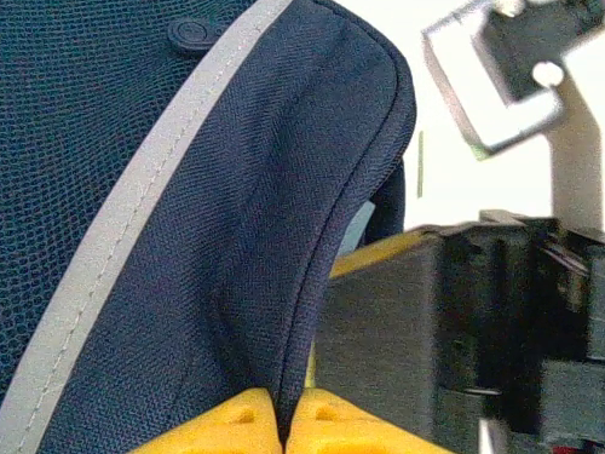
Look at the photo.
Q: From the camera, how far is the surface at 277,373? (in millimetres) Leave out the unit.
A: 92
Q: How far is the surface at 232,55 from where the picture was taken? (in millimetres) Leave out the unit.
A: 132
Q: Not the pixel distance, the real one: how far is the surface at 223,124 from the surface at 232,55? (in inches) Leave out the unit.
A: 0.8
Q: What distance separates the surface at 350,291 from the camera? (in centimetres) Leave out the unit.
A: 12.5
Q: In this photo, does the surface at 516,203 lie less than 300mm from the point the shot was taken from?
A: No
